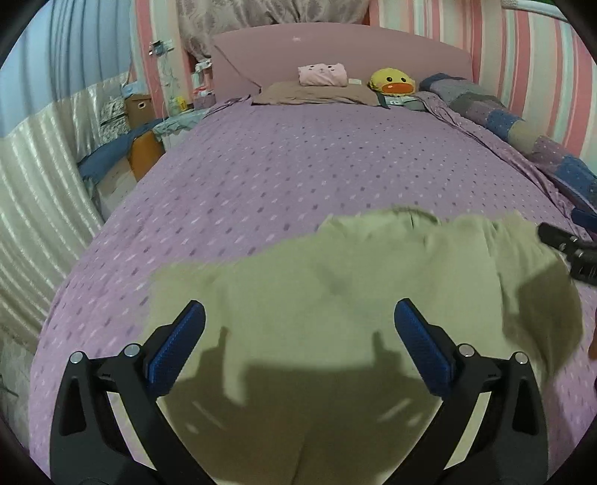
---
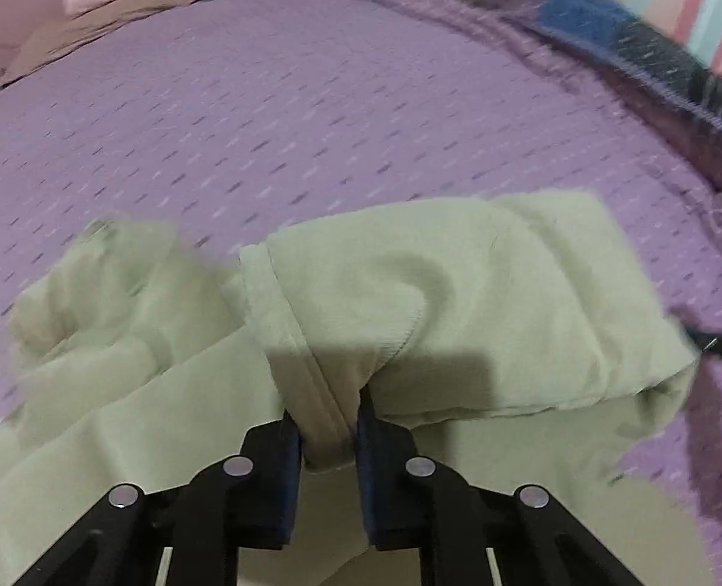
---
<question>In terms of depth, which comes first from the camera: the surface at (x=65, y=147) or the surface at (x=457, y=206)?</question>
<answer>the surface at (x=457, y=206)</answer>
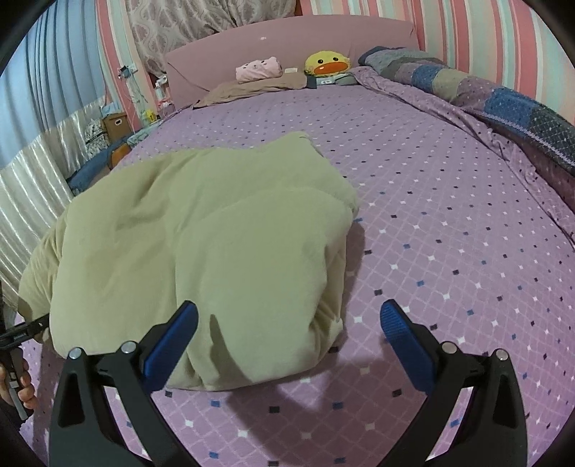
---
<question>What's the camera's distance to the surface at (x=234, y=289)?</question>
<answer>5.5 in</answer>
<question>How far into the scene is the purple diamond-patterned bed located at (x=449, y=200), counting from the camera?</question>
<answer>10.9 in</answer>
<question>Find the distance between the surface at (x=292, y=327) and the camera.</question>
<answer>5.0 in</answer>
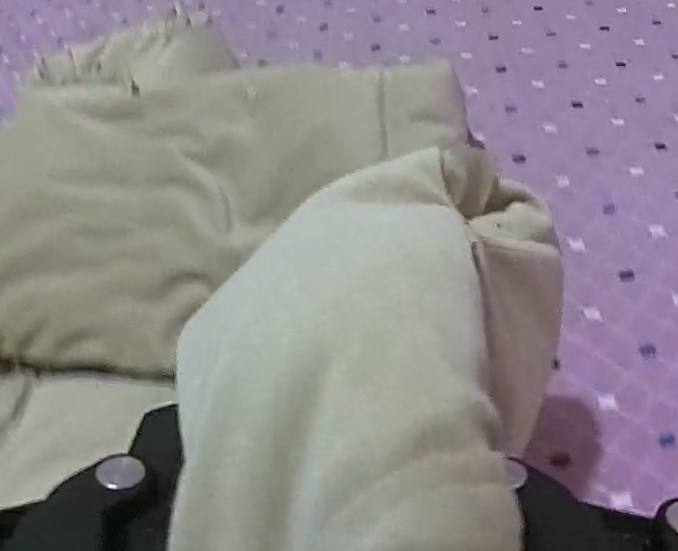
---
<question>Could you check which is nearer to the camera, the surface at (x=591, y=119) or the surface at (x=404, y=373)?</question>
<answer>the surface at (x=404, y=373)</answer>
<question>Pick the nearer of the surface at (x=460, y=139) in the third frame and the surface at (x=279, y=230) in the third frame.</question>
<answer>the surface at (x=279, y=230) in the third frame</answer>
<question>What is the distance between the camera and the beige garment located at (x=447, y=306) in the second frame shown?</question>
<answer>5.4 in</answer>
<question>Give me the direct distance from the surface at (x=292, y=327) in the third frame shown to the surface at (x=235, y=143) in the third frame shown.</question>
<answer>20.5 in</answer>
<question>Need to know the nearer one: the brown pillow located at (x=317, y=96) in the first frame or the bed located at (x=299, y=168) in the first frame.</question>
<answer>the bed</answer>
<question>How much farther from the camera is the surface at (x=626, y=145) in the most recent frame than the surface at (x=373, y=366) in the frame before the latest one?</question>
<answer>8.8 in</answer>
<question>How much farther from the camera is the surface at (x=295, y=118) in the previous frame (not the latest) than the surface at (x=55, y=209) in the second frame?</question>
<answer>10.0 in</answer>
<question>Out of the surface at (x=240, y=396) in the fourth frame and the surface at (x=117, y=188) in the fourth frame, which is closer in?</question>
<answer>the surface at (x=240, y=396) in the fourth frame</answer>
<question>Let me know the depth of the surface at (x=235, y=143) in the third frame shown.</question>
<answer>20.9 in</answer>
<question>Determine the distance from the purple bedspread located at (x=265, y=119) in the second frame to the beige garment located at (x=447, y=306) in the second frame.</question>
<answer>16.3 in</answer>
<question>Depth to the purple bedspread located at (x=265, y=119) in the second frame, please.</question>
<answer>17.5 in</answer>
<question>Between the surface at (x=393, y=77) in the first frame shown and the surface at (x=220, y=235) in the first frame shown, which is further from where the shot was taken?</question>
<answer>the surface at (x=393, y=77) in the first frame shown</answer>
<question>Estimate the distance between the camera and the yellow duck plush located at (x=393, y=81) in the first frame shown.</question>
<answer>41.3 in</answer>
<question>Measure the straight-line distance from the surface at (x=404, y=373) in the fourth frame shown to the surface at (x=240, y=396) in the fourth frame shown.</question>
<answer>0.8 in</answer>
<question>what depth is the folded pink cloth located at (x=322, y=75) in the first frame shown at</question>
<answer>42.6 in</answer>
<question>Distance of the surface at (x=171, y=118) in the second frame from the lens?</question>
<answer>17.7 in</answer>
